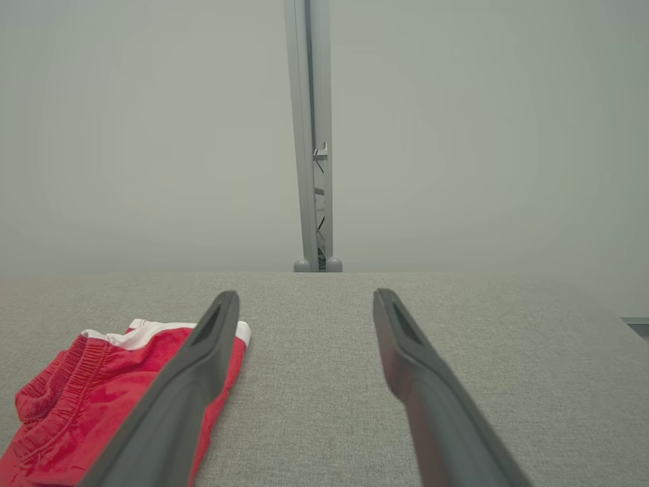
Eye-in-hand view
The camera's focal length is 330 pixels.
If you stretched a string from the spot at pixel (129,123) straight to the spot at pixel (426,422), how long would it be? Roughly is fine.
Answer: The estimated distance from the spot at pixel (426,422) to the spot at pixel (129,123) is 31 inches.
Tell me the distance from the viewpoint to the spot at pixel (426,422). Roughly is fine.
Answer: From where the picture was taken, the spot at pixel (426,422) is about 3 inches away.
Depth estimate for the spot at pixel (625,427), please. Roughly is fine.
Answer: The distance between the camera and the spot at pixel (625,427) comes out to 10 inches.
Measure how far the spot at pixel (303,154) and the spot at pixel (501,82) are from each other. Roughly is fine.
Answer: Straight-line distance, the spot at pixel (303,154) to the spot at pixel (501,82): 15 inches.
